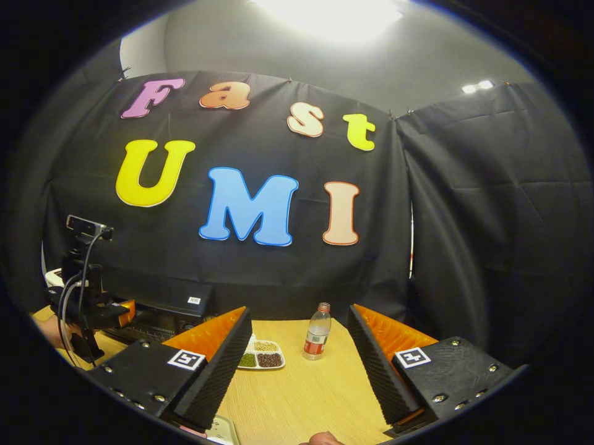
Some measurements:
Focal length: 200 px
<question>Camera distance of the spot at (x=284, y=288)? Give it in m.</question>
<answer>0.708</answer>
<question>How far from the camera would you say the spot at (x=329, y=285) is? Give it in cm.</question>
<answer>76.1</answer>
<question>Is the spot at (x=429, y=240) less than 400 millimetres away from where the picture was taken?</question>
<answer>No</answer>
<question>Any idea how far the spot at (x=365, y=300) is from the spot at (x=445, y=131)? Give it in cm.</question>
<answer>105.6</answer>
